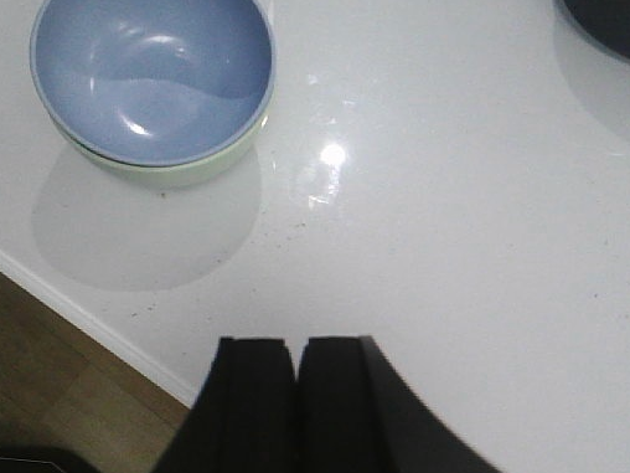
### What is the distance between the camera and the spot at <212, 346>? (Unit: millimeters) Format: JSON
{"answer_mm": 347}

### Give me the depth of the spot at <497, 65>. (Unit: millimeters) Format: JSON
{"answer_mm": 452}

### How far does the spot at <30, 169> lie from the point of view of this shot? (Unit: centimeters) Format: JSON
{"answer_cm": 38.6}

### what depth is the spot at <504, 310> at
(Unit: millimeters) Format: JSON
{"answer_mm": 371}

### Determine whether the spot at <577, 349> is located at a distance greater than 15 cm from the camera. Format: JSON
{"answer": true}

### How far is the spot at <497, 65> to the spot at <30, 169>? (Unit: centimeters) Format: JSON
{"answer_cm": 33.4}

